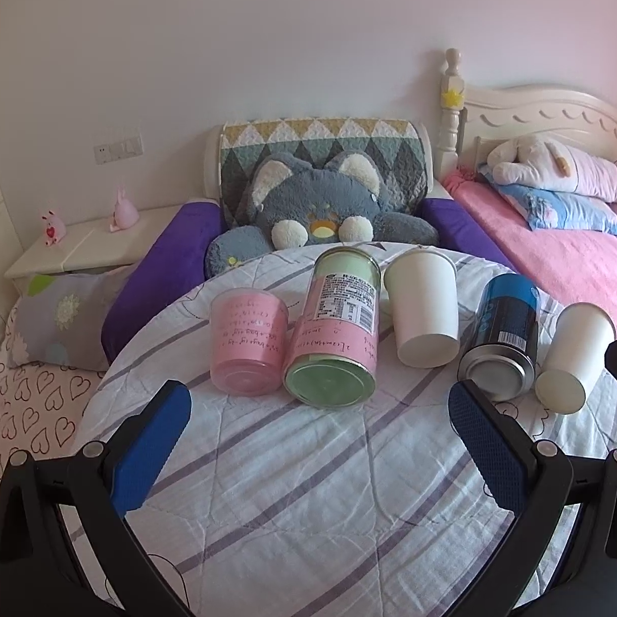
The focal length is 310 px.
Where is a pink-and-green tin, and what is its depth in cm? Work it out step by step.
Location: (336, 331)
Edges: (297, 324), (378, 330)
Span in the image = sqrt((378 - 297)**2 + (330 - 324)**2) = 81 px
Physical span ~ 5.9 cm
Depth = focal length * physical span / span in the image = 310 * 5.9 / 81 = 22.6 cm
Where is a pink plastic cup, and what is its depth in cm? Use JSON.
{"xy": [249, 346], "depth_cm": 21.4}
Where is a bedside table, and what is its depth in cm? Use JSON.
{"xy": [82, 242], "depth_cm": 100.1}
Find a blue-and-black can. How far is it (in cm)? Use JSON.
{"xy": [503, 334], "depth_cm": 20.0}
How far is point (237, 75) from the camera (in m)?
0.87
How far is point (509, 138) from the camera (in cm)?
96.1
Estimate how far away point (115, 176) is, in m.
1.05
